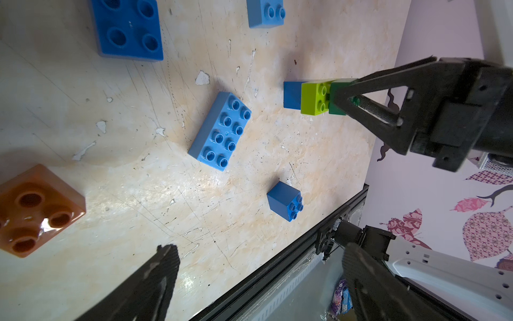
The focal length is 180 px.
Horizontal and vertical move so the jaws point at the blue square at (125, 20)?

left: 7.4 cm, up: 10.5 cm

Along the direction of approach, how far does the blue square at (125, 20) lie ahead of the tips?

5.7 cm

